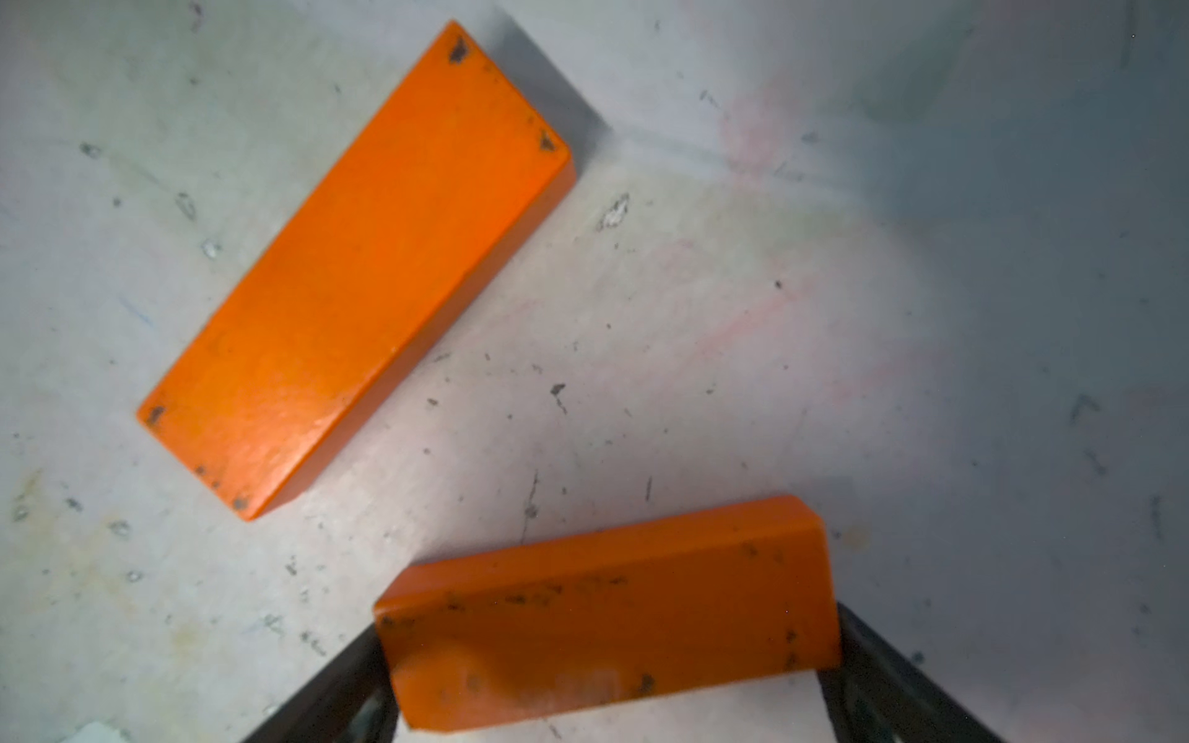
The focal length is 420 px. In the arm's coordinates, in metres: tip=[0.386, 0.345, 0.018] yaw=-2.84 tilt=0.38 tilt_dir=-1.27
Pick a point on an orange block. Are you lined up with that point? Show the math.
Orange block: pixel (518, 605)
Going straight down, the gripper lands at: (601, 622)
Gap right in the image ≈ -0.016 m
Gap up in the image ≈ 0.013 m
Image right, in the arm's axes = (cos(yaw), sin(yaw)) = (cos(-2.84), sin(-2.84)) = (-0.955, -0.297)
Image up, in the arm's axes = (-sin(yaw), cos(yaw)) = (0.297, -0.955)
Move = gap right × image right + gap up × image up = -0.016 × (-0.955, -0.297) + 0.013 × (0.297, -0.955) = (0.019, -0.008) m
New position = tip + move = (0.386, 0.345) + (0.019, -0.008) = (0.405, 0.337) m
Distance to move = √(0.019² + (-0.008)²) = 0.021 m
Lined up (within 0.02 m)? 0.021 ≥ 0.02, so no
